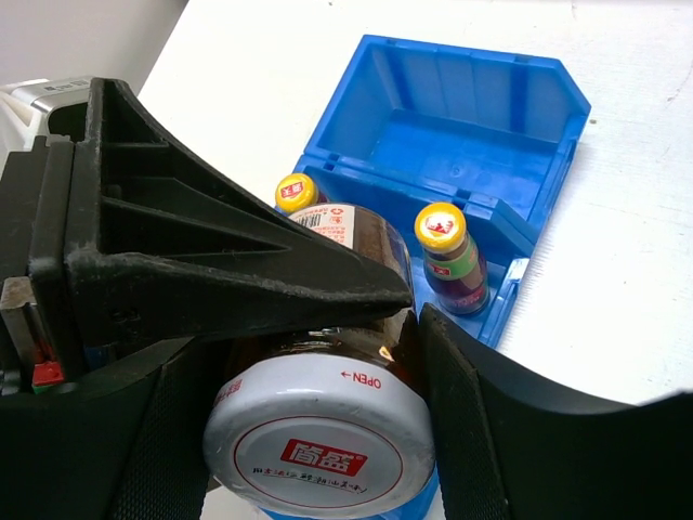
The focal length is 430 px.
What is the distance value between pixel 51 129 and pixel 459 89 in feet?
1.301

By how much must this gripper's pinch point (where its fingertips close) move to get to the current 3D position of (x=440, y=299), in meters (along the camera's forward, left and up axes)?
(0.254, -0.095, -0.015)

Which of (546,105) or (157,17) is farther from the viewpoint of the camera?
(157,17)

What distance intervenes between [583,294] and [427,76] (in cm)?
27.5

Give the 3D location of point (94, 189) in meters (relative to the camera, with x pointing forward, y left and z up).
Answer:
(0.090, 0.054, 0.017)

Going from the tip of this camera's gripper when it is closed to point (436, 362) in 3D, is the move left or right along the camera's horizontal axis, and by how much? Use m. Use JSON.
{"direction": "right", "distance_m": 0.031}

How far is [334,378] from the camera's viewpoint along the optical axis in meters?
0.098

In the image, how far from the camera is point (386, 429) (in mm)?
100

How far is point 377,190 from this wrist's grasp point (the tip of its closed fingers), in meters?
0.265

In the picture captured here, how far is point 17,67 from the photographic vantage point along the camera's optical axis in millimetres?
619

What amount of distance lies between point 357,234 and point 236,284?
63 mm

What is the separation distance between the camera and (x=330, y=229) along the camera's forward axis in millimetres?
146

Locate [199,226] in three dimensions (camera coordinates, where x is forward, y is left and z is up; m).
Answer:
(0.103, 0.036, 0.010)

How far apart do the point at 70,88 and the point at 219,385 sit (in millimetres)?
150

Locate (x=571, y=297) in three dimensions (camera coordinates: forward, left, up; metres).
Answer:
(0.410, -0.219, -0.030)

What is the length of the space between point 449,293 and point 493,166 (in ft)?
0.635

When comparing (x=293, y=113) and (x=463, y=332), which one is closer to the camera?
(x=463, y=332)

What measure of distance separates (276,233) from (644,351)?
15.56 inches

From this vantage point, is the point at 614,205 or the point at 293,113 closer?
the point at 614,205

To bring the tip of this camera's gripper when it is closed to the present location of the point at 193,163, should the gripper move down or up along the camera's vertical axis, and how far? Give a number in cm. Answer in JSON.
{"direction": "up", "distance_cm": 4.7}

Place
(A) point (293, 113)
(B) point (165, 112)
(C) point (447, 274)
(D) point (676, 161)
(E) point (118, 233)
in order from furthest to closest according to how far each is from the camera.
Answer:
(B) point (165, 112) → (A) point (293, 113) → (D) point (676, 161) → (C) point (447, 274) → (E) point (118, 233)

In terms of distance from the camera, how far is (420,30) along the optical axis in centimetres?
56.6

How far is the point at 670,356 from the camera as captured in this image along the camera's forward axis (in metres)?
0.369

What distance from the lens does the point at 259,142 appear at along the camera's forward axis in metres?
0.606

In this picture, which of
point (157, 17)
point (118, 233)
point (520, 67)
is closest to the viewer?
point (118, 233)

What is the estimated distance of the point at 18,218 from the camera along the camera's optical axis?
9.8 centimetres

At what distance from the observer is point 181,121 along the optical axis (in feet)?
2.220
